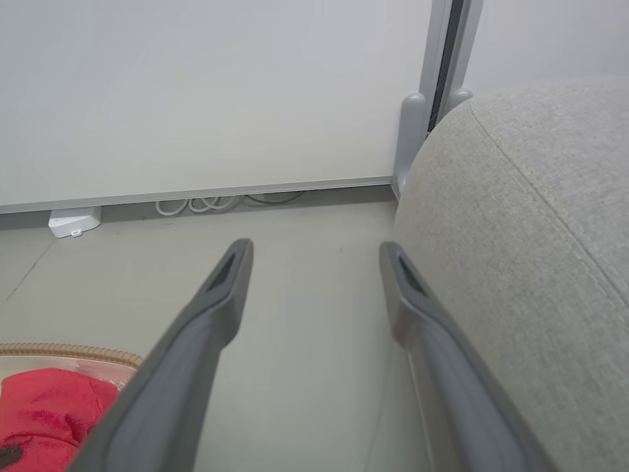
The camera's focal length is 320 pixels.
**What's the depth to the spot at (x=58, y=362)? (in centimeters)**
32.1 cm

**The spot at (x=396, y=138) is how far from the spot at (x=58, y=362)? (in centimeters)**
57.0 cm

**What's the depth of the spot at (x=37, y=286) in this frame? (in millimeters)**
571 mm

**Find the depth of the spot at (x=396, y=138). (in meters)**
0.576 m

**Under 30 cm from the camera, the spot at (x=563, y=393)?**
yes

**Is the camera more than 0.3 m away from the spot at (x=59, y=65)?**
yes

